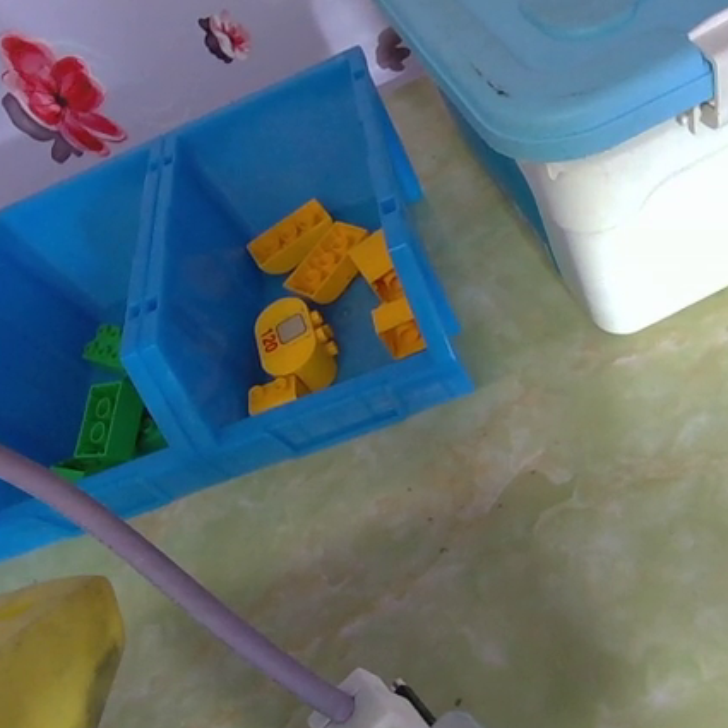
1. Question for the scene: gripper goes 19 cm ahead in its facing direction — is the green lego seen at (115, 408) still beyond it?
Yes.
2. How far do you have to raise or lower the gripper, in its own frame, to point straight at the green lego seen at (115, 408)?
14.0 cm down.
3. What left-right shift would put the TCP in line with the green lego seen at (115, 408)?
20.4 cm to the left.
